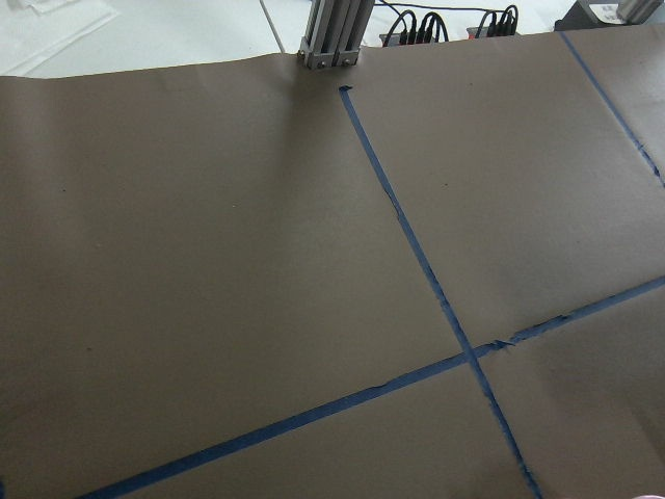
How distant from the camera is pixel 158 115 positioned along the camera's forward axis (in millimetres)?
506

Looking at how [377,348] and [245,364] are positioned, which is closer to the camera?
[245,364]

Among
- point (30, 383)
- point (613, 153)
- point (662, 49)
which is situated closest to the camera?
point (30, 383)

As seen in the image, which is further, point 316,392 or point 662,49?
point 662,49

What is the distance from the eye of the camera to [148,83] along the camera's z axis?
521 mm

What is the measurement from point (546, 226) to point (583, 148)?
0.15 meters

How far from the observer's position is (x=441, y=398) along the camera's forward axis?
0.45 meters

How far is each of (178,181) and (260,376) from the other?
0.21 metres

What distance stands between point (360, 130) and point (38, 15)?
0.47m

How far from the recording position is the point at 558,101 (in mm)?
670

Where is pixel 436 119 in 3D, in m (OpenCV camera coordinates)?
(0.129, -0.165, 0.599)

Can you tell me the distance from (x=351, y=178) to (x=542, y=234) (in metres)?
0.23

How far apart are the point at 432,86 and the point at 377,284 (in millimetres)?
295

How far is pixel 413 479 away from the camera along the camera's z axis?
0.41 m

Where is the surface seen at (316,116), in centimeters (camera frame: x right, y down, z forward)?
(-1.9, -15.5, 55.5)

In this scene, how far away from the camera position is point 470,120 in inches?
24.08

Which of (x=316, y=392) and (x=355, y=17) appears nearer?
(x=316, y=392)

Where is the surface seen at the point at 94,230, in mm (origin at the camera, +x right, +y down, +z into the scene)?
(-217, -20, 438)

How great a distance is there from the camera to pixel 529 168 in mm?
599

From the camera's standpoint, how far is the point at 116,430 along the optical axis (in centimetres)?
37.4

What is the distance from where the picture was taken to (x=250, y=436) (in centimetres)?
39.4

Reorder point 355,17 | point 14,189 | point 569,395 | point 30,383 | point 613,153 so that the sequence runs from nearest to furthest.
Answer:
point 30,383 < point 14,189 < point 569,395 < point 355,17 < point 613,153

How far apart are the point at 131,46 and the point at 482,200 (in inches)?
20.22
